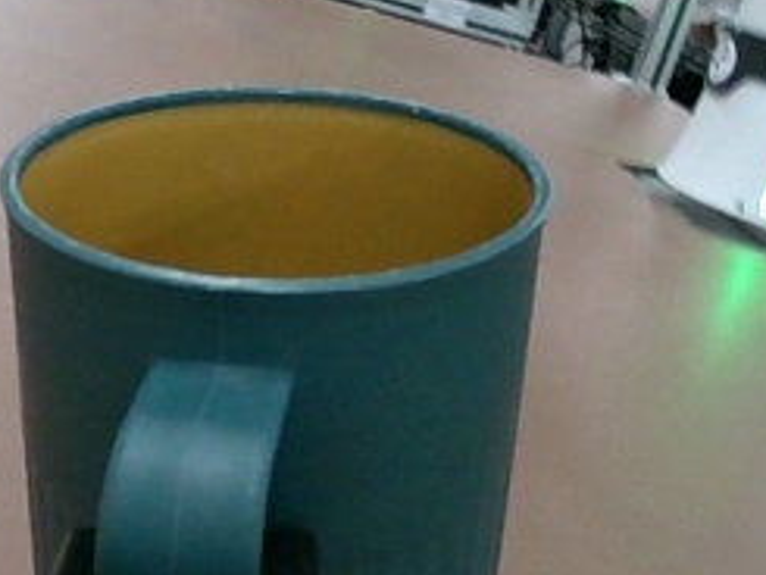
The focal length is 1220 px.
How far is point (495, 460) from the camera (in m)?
0.17
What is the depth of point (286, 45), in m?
1.17
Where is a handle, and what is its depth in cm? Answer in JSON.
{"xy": [201, 432], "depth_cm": 13.2}
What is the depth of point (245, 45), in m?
1.11
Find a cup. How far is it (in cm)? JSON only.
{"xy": [339, 423], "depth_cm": 14.5}
